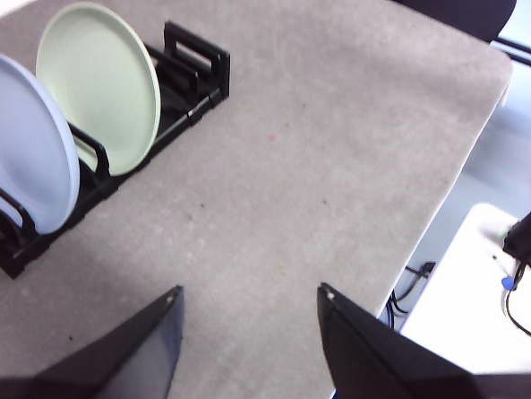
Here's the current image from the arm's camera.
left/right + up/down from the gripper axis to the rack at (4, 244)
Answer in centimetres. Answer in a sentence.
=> Shift 27.7 centimetres to the left and 11.9 centimetres down.
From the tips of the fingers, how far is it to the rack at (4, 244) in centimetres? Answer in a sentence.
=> It measures 43.4 centimetres.
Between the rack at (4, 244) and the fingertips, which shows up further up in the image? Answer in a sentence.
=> The rack at (4, 244) is further up in the image.
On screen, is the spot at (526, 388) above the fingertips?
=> No.
